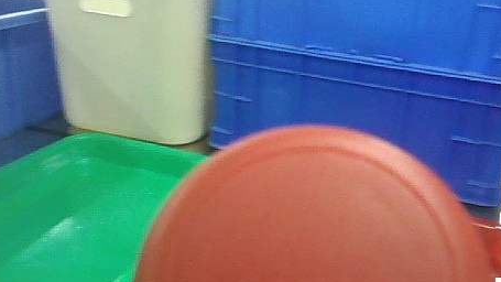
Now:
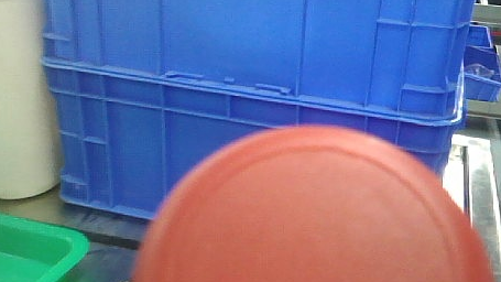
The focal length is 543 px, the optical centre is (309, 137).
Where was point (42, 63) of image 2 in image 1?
[208, 38]
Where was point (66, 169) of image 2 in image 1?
[216, 121]
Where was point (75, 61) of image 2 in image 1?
[234, 36]
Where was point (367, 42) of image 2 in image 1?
[467, 22]
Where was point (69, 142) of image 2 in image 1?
[221, 100]
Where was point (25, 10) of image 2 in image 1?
out of view
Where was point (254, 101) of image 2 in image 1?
[374, 68]
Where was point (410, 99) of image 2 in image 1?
[498, 66]
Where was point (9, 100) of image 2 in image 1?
[182, 66]
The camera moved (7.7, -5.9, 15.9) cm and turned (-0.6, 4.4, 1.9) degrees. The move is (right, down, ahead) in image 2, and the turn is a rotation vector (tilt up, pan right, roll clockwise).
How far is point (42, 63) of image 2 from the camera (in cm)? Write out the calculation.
Match in image 1: (208, 38)
Lens distortion: small
With the camera's turn undone = (208, 38) rotated by (0.6, -4.4, -1.9) degrees = (160, 34)
Shift in x = 160 - 42 = 118 px
Pixels from centre = 160 - 309 = -149 px
Depth = (focal length · move right - pixels from centre · move ahead) / shift = (543 · 7.7 - (-149) · 15.9) / 118 = (4181.1 - (-2369.1)) / 118 = 6550.2 / 118 = 55.5 cm
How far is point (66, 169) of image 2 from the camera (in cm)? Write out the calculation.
Match in image 1: (216, 121)
Lens distortion: small
With the camera's turn undone = (216, 121) rotated by (0.6, -4.4, -1.9) degrees = (172, 119)
Shift in x = 172 - 66 = 106 px
Pixels from centre = 172 - 309 = -137 px
Depth = (focal length · move right - pixels from centre · move ahead) / shift = (543 · 7.7 - (-137) · 15.9) / 106 = (4181.1 - (-2178.3)) / 106 = 6359.4 / 106 = 60.0 cm
